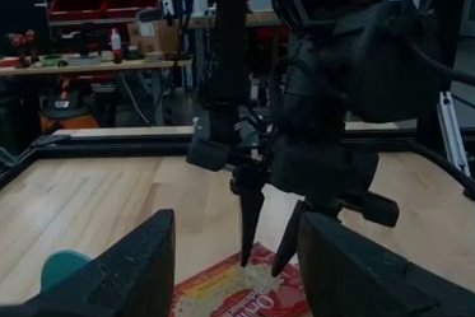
Compute the distance along the gripper's forward axis from the finger tips to the popcorn bag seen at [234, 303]. [mm] Number only.

226

Vertical misalignment, gripper frame, to the popcorn bag: how much and which way in mm? Number only. Use signs: + is down.

+207

